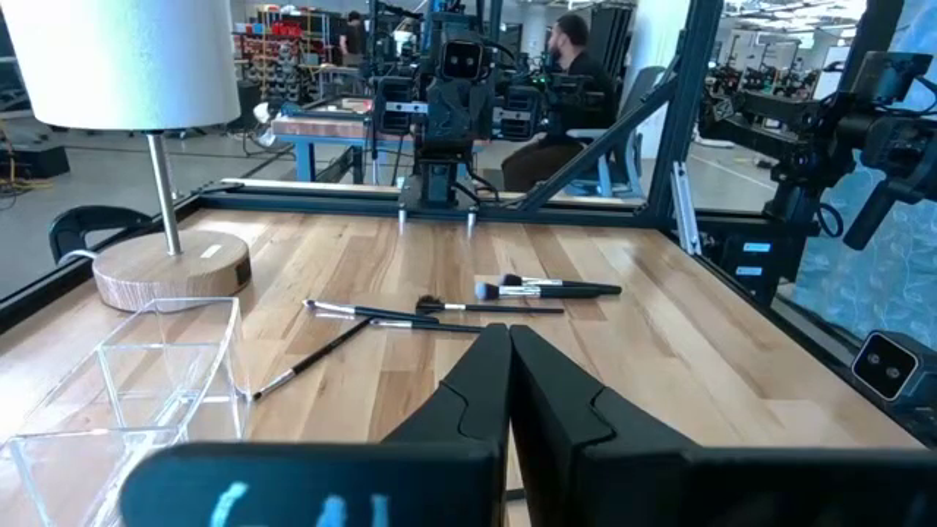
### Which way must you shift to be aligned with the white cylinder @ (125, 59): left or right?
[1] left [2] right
1

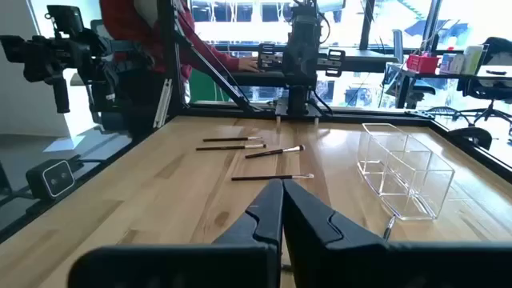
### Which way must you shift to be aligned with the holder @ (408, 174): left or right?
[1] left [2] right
2

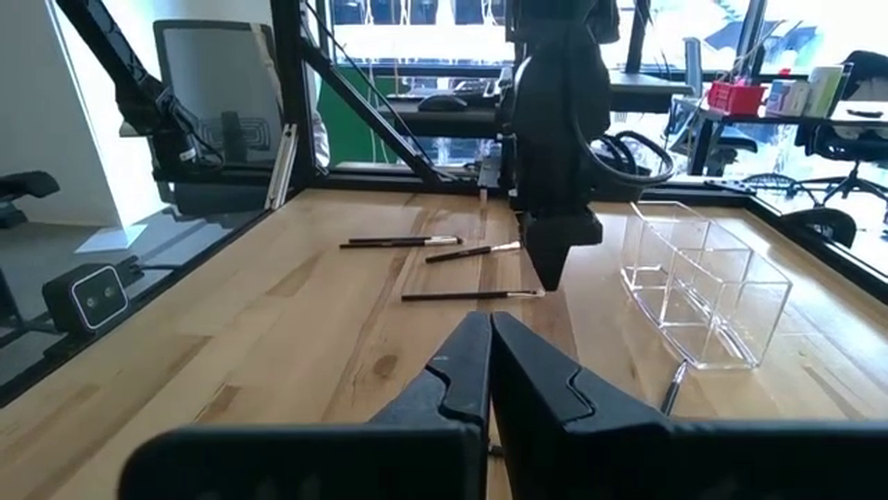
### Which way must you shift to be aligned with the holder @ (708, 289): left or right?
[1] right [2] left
1

